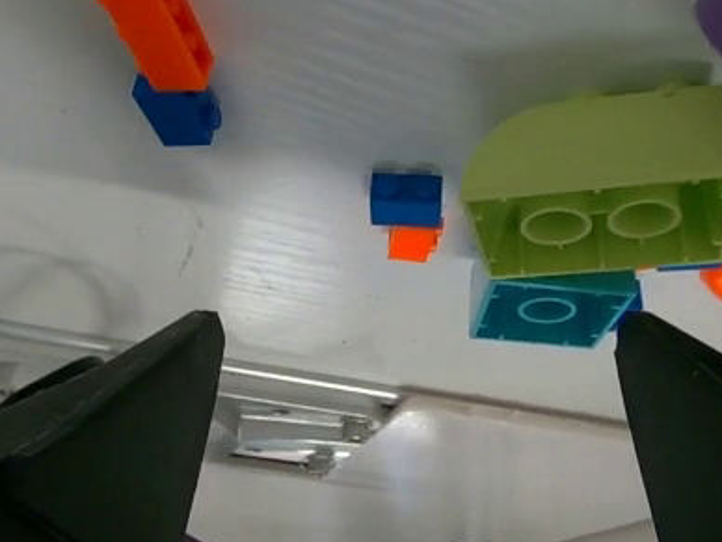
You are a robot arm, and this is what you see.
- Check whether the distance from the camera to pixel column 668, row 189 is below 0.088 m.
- no
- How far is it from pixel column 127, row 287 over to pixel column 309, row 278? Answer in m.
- roughly 0.056 m
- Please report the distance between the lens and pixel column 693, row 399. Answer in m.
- roughly 0.103 m
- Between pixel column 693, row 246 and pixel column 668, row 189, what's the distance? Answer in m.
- roughly 0.017 m
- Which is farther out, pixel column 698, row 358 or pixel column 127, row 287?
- pixel column 127, row 287
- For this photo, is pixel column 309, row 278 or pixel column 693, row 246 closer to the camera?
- pixel column 693, row 246
